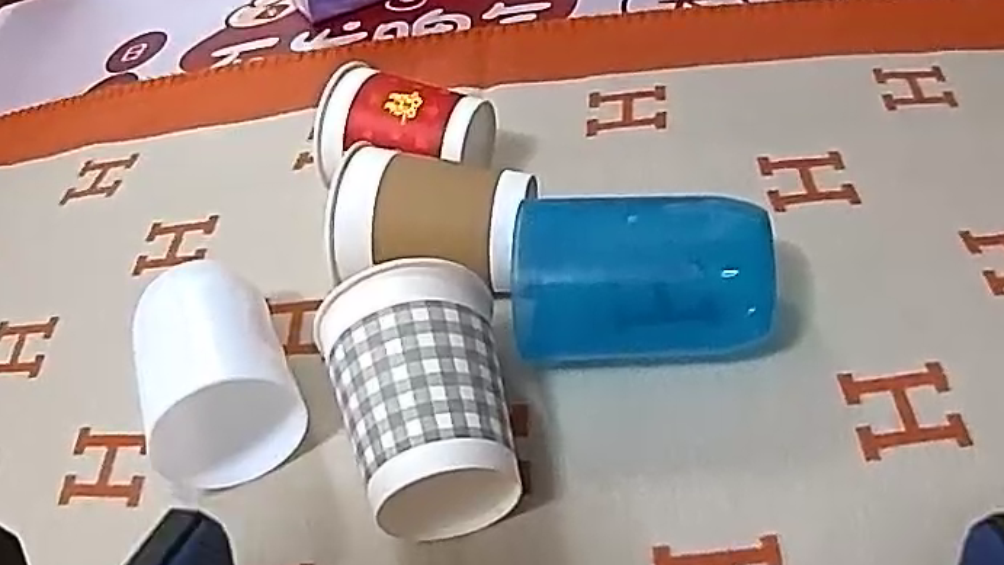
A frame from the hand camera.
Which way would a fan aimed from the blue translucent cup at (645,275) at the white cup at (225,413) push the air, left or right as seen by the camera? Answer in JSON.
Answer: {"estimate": "left"}
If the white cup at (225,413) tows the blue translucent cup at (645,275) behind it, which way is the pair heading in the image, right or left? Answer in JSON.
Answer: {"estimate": "left"}
